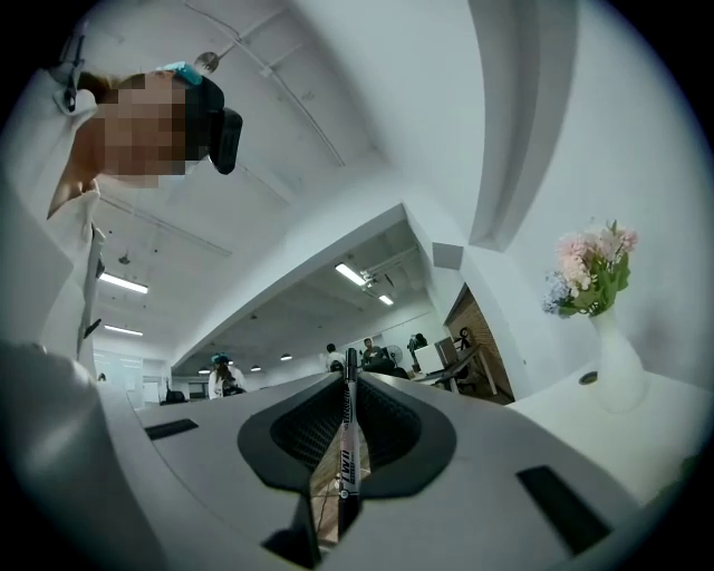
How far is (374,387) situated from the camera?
87mm

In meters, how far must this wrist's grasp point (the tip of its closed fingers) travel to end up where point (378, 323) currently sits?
4.85

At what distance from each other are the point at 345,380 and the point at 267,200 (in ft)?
8.74

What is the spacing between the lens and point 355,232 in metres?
1.49

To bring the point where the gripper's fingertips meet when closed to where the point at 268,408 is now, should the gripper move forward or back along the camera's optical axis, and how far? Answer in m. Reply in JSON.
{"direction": "back", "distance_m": 0.049}

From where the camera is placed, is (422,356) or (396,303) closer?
(422,356)

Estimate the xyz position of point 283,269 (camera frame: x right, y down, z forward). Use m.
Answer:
(-0.780, -0.234, 1.787)

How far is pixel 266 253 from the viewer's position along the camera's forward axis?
2061 millimetres

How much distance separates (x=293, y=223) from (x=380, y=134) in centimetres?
135.4

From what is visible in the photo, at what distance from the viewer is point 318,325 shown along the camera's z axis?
5319 mm

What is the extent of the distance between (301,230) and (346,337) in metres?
3.94

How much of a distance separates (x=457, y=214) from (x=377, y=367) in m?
1.42

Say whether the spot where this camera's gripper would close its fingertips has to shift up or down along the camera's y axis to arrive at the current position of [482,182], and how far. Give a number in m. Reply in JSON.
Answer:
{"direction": "up", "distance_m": 0.450}

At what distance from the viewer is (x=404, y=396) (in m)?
0.07

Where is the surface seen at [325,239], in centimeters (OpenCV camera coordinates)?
(-28.1, -50.2, 159.7)

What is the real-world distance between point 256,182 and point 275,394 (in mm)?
2544

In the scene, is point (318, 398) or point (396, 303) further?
point (396, 303)

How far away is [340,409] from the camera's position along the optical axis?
0.10 meters

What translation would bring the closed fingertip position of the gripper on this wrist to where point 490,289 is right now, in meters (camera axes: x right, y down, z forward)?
(0.774, -0.058, 0.685)

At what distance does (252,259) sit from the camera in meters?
2.22

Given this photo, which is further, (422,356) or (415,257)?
(415,257)

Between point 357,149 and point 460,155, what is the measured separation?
5.401 ft

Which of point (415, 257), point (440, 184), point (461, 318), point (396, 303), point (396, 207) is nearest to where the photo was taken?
point (440, 184)

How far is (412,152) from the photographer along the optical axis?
34.07 inches

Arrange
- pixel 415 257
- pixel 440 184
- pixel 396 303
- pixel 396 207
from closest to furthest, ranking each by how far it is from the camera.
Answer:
1. pixel 440 184
2. pixel 396 207
3. pixel 415 257
4. pixel 396 303

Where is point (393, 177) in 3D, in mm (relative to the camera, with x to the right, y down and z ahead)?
(379, -1080, 1414)

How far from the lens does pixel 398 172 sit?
1.40 m
